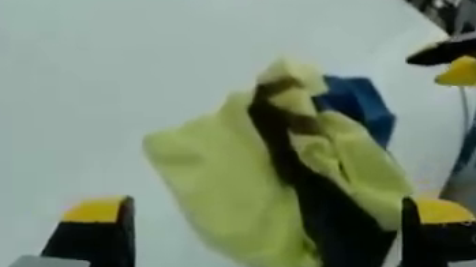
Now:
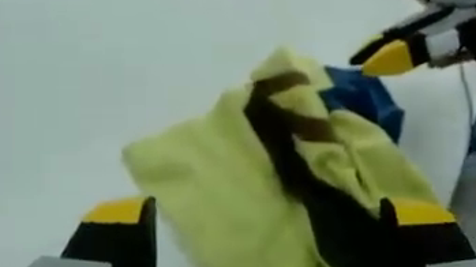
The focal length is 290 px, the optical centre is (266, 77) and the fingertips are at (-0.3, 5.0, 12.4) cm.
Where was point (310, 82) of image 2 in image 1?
[304, 87]
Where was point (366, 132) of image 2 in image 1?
[348, 129]
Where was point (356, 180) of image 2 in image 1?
[338, 168]
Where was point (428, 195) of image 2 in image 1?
[403, 184]
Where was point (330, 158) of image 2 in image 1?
[316, 149]
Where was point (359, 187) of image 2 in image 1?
[340, 174]
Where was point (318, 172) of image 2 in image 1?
[305, 160]
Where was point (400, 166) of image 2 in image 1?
[377, 158]
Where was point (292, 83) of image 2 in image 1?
[288, 87]
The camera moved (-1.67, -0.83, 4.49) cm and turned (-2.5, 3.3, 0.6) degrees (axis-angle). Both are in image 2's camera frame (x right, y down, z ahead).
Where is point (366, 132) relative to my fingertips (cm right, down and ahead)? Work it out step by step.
In image 1: (348, 129)
Lens distortion: small
With the camera's turn undone = (348, 129) rotated by (2.5, -3.3, -0.6) degrees = (330, 115)
Parallax in x = 330 - 366 = -36 px
Pixels from centre = 330 - 266 = 64 px
Depth = (focal length * move right - pixels from centre * move ahead) / parallax = (290 * (-1.67) - 64 * 4.49) / (-36) = (-484.3 - 287.36) / (-36) = -771.66 / (-36) = 21.4 cm
Right of the camera: about 7.8 cm
Down from the camera: about 4.3 cm
From the fingertips = (right, down, depth) - fingertips = (7.8, 4.3, 21.4) - (-0.3, 5.0, 12.4) = (8.1, -0.7, 9.0) cm
Would the fingertips close on that exact spot? no
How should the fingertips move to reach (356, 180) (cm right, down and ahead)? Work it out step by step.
In image 1: (338, 168)
Lens distortion: too large to triangulate
Depth by eye: about 19.3 cm
Right of the camera: about 6.5 cm
Down from the camera: about 7.4 cm
From the fingertips = (right, down, depth) - fingertips = (6.5, 7.4, 19.3) - (-0.3, 5.0, 12.4) = (6.8, 2.4, 6.9) cm
Would the fingertips close on that exact spot? no
